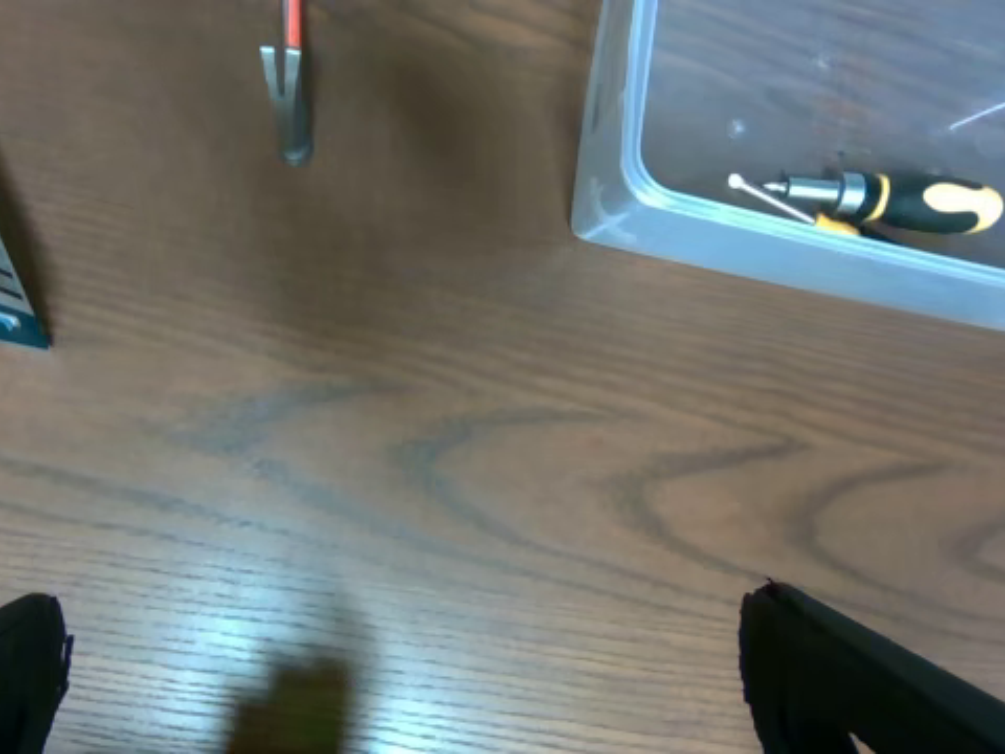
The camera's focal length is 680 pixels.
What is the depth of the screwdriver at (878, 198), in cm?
35.4
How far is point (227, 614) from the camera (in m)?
0.317
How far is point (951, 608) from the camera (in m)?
0.360
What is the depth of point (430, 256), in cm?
34.1
